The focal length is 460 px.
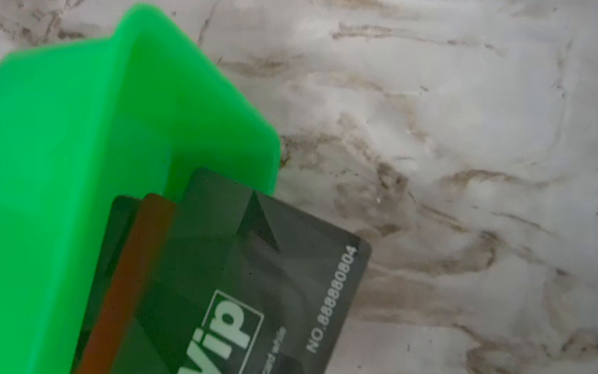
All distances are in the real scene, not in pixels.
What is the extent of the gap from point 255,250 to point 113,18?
114 mm

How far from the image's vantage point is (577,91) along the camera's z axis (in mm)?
166

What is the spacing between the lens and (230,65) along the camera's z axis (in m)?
0.170

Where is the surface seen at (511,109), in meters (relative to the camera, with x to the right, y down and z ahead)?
(0.069, -0.024, 0.166)

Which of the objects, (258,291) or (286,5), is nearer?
(258,291)

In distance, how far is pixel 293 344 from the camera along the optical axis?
0.379 feet

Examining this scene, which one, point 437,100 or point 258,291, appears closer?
point 258,291

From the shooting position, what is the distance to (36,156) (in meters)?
0.093

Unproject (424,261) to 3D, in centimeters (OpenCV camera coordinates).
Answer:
(4.0, 2.3, 16.0)

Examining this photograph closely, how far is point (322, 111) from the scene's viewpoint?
0.167 meters

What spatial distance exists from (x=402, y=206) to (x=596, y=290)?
6.2 cm

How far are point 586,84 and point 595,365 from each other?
83mm

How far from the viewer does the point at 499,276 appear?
6.24 inches

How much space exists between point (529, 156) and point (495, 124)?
0.014 m

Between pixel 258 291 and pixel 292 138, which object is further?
pixel 292 138

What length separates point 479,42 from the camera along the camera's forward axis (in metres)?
0.169

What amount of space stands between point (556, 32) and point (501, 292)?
0.273 feet

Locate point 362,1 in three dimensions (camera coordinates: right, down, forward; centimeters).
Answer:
(2.2, -6.3, 17.1)

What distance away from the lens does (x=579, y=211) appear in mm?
161

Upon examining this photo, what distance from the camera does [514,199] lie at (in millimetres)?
162
